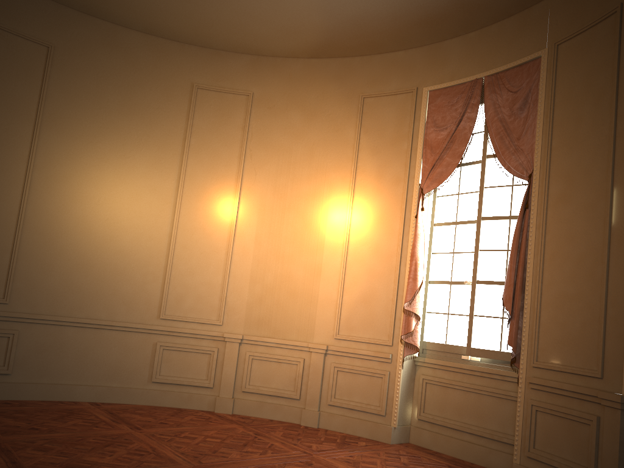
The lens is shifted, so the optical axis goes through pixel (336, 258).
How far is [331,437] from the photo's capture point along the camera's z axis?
541cm

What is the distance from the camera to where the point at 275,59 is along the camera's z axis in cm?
659

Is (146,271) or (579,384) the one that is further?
(146,271)

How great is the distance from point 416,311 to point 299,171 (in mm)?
2189

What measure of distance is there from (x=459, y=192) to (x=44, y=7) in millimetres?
4866

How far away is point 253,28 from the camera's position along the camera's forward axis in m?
6.00

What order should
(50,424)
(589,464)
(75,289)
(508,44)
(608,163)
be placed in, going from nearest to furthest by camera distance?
(589,464)
(608,163)
(50,424)
(508,44)
(75,289)

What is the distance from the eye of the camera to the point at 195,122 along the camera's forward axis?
6446 mm

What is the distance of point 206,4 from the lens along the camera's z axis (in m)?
5.62

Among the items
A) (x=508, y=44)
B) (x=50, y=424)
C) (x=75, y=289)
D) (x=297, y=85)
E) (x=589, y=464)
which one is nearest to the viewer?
(x=589, y=464)

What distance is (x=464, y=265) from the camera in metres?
5.45

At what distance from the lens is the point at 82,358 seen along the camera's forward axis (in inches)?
232

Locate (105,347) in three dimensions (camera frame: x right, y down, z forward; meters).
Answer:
(-2.57, 0.98, 5.98)

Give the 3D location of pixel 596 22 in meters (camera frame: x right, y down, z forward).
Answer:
(2.07, -1.89, 4.32)

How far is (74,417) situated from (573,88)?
5.33m

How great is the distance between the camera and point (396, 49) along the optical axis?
6.09 m

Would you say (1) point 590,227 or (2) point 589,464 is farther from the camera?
(1) point 590,227

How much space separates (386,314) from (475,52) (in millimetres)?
2840

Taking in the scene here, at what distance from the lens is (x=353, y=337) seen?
19.2ft

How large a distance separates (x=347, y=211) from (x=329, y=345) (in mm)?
1508

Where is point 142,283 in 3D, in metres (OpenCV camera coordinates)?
(-2.21, 0.28, 6.16)

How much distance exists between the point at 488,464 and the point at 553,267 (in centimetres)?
188
